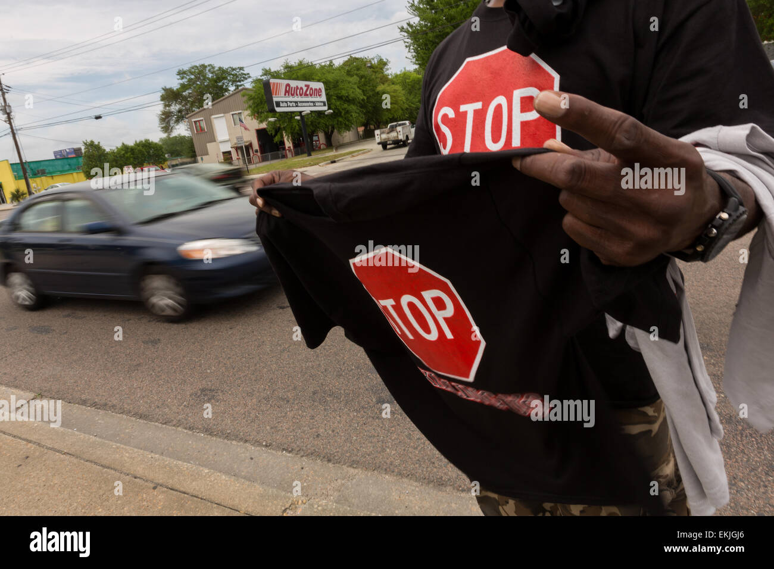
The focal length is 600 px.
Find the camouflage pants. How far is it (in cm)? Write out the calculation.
Position in the image: (645, 444)
Edges: (485, 514), (673, 450)
Size in the image = √((673 − 485)² + (514 − 450)²) = 199 px
Actual size ≈ 34.2 cm
Depth = focal length × actual size ÷ size in the image = 600 × 34.2 ÷ 199 = 103.1 cm
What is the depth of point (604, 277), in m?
0.742
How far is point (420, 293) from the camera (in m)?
1.007
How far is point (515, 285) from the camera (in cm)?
90.2
